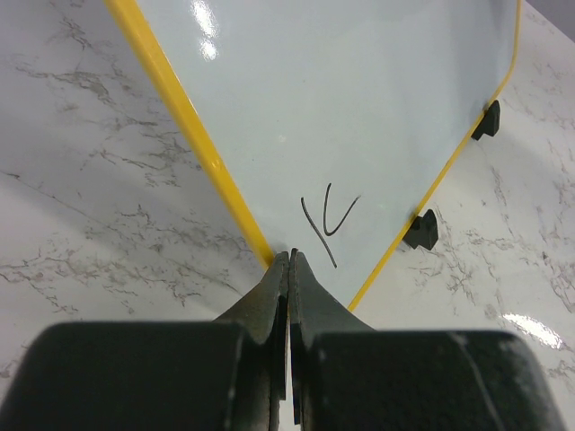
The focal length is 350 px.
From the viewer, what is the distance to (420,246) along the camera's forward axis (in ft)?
0.91

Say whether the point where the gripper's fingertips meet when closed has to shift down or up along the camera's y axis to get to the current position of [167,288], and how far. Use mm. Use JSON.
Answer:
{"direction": "down", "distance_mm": 22}

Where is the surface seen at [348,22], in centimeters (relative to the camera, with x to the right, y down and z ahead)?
(2.5, -8.7, 15.7)

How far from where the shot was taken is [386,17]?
0.18m

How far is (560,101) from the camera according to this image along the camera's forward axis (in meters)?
0.42

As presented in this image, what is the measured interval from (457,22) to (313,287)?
0.775 ft

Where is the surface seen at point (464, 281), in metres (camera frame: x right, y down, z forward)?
(0.139, 0.053, 0.284)

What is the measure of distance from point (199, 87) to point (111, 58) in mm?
157

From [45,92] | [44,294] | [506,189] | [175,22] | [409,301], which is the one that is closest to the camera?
[175,22]

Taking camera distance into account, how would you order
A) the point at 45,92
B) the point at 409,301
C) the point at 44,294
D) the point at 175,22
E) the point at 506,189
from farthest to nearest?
1. the point at 506,189
2. the point at 409,301
3. the point at 45,92
4. the point at 44,294
5. the point at 175,22

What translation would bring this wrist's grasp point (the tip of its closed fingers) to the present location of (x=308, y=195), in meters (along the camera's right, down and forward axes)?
(0.009, -0.028, 0.011)

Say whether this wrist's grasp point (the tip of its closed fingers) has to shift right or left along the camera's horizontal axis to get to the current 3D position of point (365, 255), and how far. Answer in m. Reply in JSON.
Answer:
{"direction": "right", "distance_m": 0.046}

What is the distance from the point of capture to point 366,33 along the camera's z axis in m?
0.17

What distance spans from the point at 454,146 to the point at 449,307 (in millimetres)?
133

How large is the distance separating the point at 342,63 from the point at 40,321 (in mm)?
193

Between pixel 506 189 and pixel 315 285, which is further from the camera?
pixel 506 189

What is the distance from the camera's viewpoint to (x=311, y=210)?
0.538 feet

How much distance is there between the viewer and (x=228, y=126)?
122 millimetres

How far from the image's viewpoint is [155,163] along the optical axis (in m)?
0.22

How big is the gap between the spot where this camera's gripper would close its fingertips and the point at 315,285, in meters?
0.04

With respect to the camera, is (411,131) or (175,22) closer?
(175,22)

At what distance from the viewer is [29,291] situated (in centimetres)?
17.5

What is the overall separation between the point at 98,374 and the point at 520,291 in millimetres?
353

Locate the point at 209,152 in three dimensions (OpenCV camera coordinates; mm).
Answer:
(-27, -21, 114)

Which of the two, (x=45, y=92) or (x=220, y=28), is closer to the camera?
(x=220, y=28)

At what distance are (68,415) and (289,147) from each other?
0.13m

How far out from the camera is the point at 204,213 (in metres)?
0.22
